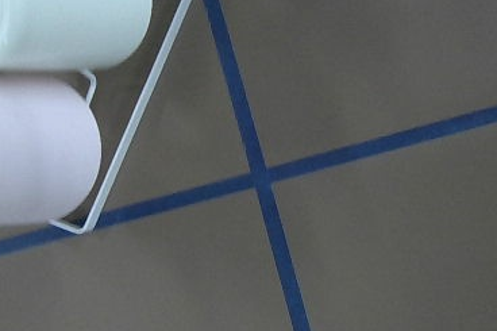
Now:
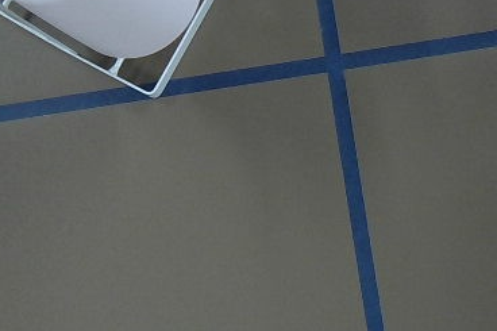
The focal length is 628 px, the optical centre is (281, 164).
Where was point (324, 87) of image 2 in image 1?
[253, 201]
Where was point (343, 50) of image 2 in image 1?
[268, 164]
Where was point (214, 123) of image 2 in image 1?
[149, 251]
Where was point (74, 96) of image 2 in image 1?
[12, 240]
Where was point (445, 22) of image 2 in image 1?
[365, 125]
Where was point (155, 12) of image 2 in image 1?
[47, 195]
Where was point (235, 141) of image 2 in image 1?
[172, 266]
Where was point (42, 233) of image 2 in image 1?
out of view
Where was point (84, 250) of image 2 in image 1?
out of view
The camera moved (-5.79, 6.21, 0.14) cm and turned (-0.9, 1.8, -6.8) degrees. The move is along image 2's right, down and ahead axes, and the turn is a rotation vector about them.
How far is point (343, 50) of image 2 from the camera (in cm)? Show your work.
Match in image 1: (268, 164)
Lens distortion: small
With the camera's turn undone = (268, 164) rotated by (0.9, -1.8, 6.8) degrees = (249, 151)
Parallax in y = 151 - 50 = 101 px
Pixels from centre = 151 - 164 = -13 px
Depth = (focal length · move down - pixels from centre · move ahead) / parallax = (628 · 6.21 - (-13) · 0.14) / 101 = (3899.88 - (-1.82)) / 101 = 3901.7 / 101 = 38.6 cm
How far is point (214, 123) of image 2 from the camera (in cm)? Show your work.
Match in image 1: (149, 251)
Lens distortion: small
With the camera's turn undone = (149, 251) rotated by (0.9, -1.8, 6.8) degrees = (120, 224)
Parallax in y = 224 - 123 = 101 px
Pixels from centre = 224 - 164 = 60 px
Depth = (focal length · move down - pixels from centre · move ahead) / parallax = (628 · 6.21 - 60 · 0.14) / 101 = (3899.88 - 8.4) / 101 = 3891.48 / 101 = 38.5 cm
